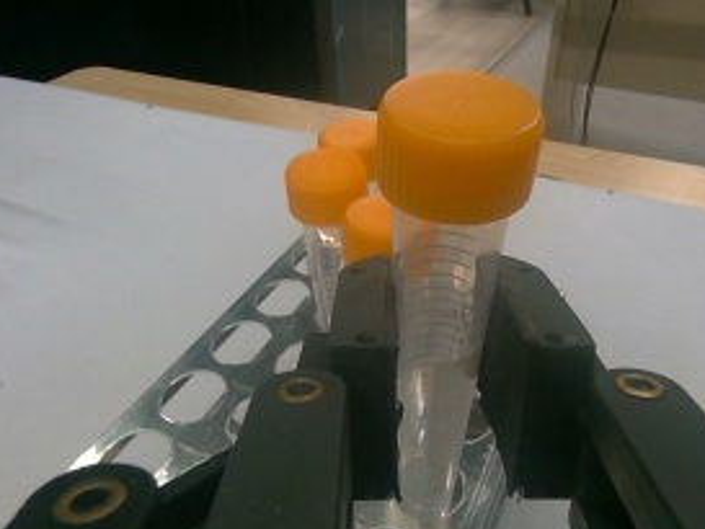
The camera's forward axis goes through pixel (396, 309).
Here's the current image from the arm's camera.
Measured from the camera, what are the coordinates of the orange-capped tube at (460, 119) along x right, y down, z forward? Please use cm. (0.7, -2.1, 6.1)
